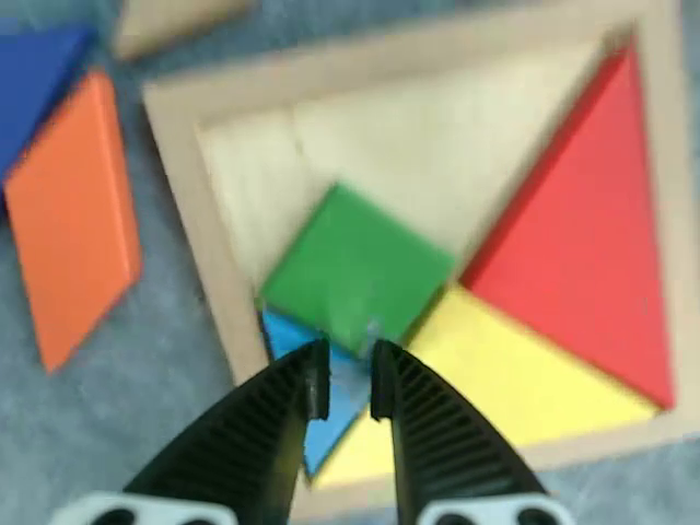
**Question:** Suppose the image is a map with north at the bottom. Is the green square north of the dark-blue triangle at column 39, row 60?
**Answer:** Yes

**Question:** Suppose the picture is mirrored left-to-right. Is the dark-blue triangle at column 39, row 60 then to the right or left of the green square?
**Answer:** Right

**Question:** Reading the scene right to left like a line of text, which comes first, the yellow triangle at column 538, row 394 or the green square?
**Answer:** The yellow triangle

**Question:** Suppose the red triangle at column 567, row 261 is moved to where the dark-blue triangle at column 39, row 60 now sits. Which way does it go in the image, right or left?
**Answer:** Left

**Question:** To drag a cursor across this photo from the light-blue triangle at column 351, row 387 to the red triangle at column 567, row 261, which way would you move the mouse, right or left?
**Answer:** Right

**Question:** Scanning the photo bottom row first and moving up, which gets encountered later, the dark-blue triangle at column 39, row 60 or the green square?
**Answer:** The dark-blue triangle

